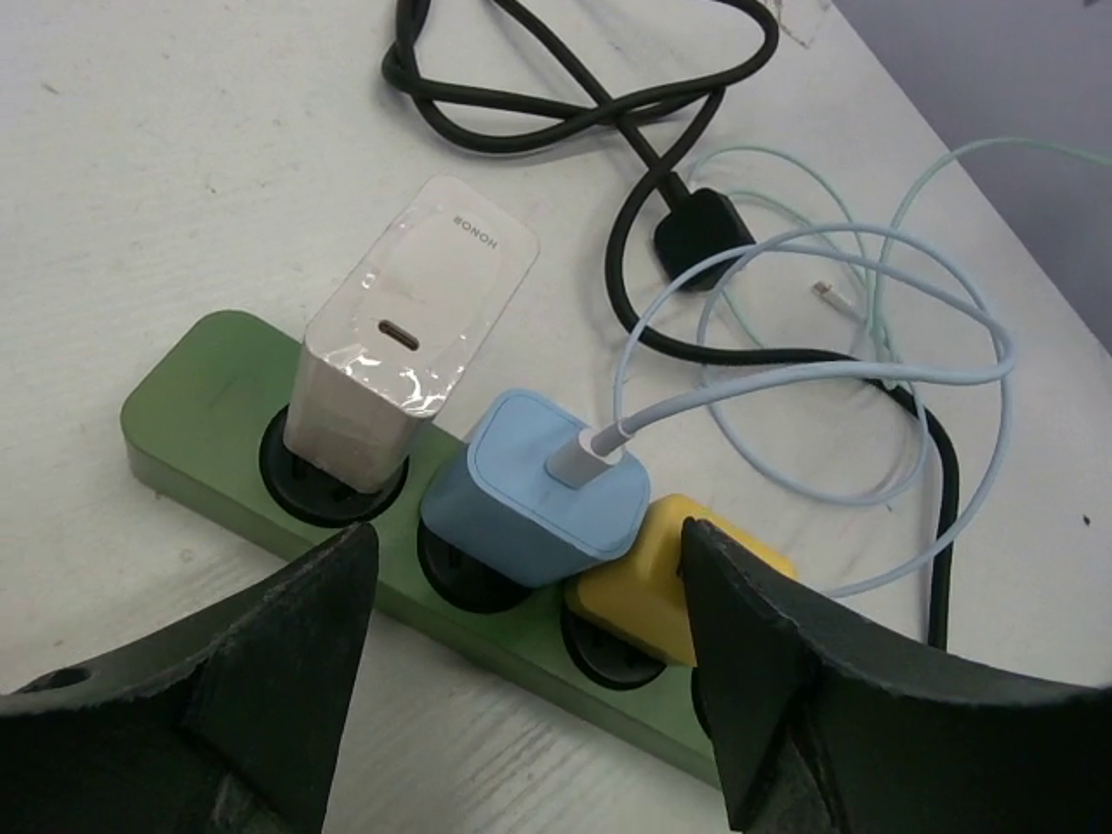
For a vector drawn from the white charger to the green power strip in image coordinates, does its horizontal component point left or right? left
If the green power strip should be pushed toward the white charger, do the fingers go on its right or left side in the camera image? left
